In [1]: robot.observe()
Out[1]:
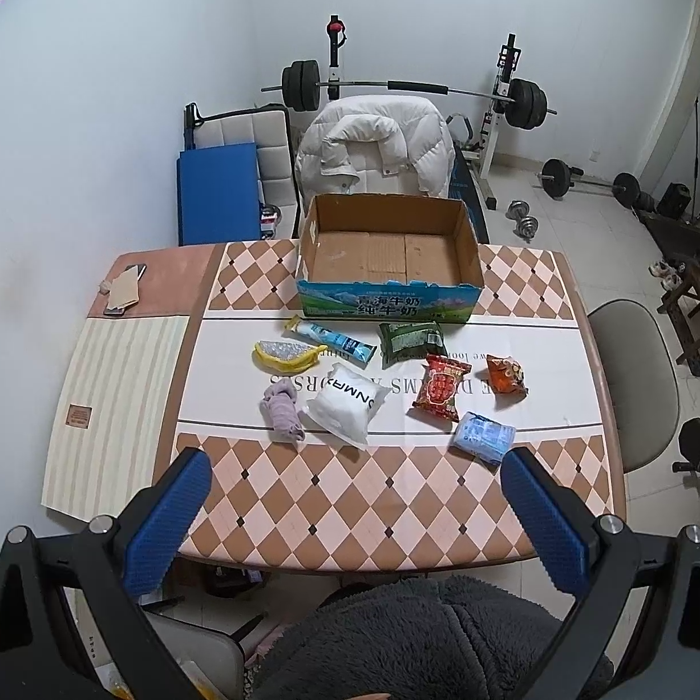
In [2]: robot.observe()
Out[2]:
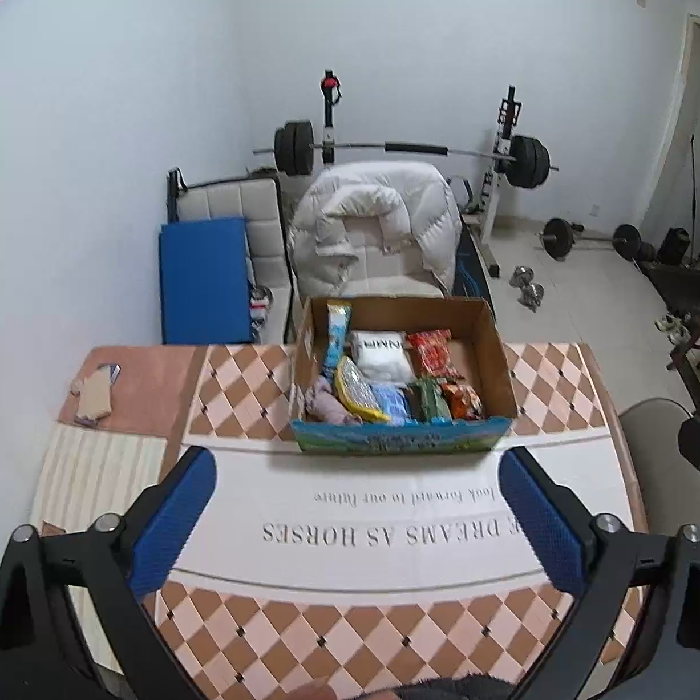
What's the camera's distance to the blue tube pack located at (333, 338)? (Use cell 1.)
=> Approximately 626 millimeters.
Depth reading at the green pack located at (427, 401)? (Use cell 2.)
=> It's about 540 millimeters away.
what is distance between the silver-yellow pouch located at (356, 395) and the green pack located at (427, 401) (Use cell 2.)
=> Close to 111 millimeters.
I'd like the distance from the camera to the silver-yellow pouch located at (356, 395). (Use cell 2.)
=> The depth is 537 millimeters.
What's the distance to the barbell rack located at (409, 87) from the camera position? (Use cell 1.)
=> I'd estimate 1491 millimeters.
